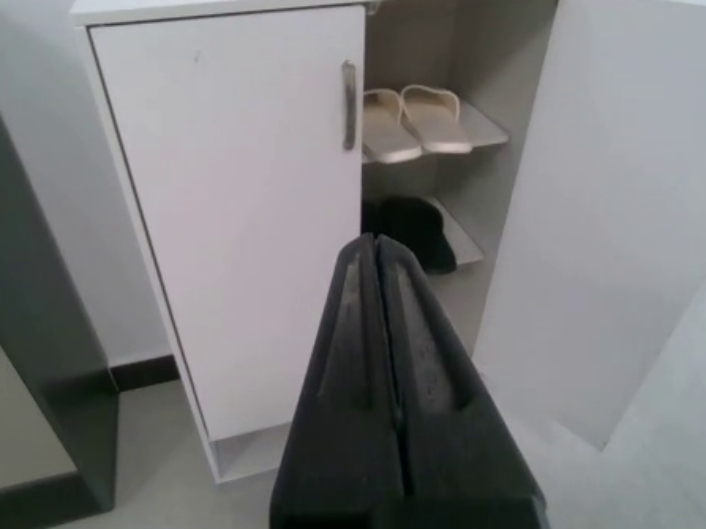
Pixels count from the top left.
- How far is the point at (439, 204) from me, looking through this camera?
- 94.6 cm
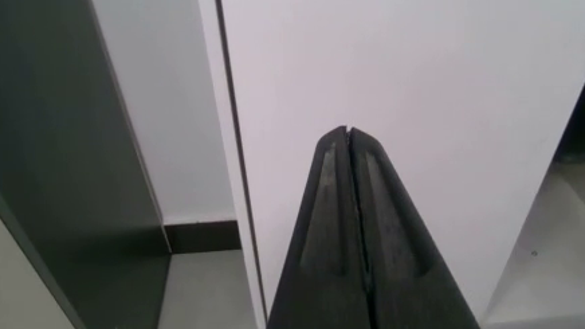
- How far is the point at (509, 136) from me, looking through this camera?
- 31.8 cm
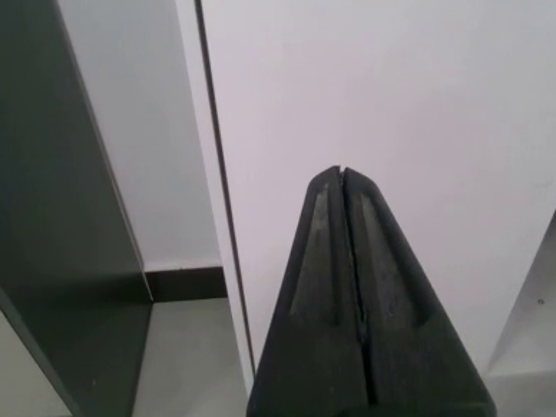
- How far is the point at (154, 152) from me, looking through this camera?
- 61.6 cm
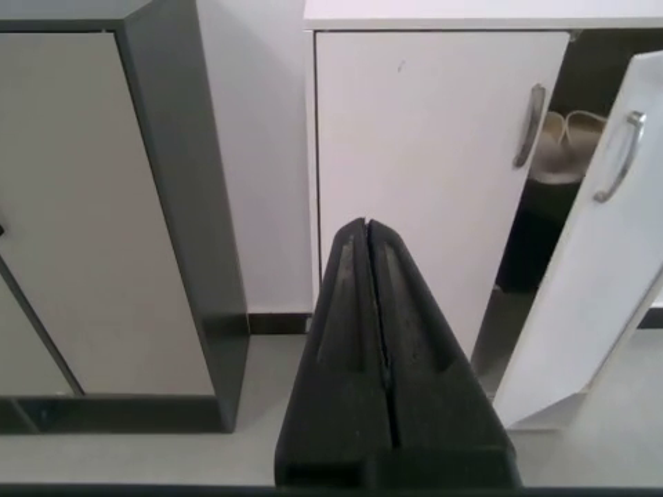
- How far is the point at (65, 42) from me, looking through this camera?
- 43.2 cm
